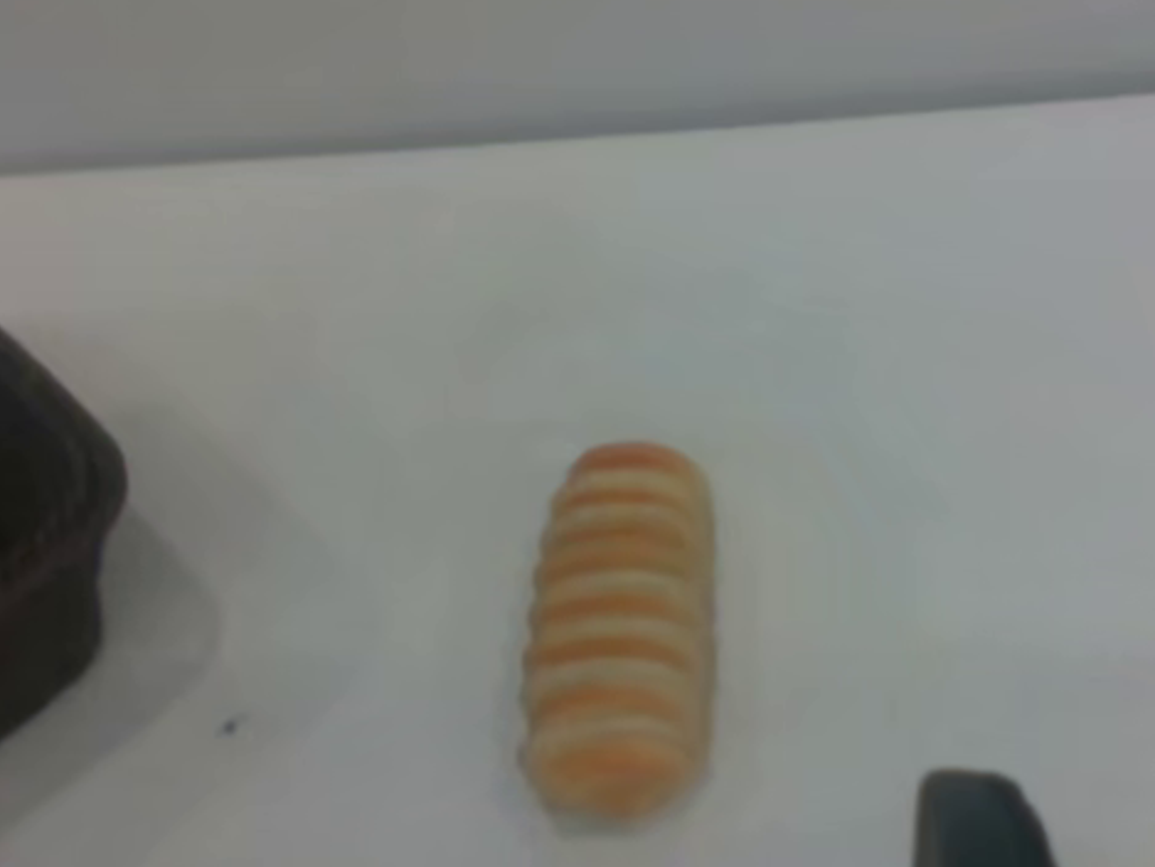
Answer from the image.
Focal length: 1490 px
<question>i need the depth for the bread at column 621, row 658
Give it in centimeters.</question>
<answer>Maybe 48.7 cm.</answer>
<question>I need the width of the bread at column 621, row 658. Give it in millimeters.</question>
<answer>61 mm wide.</answer>
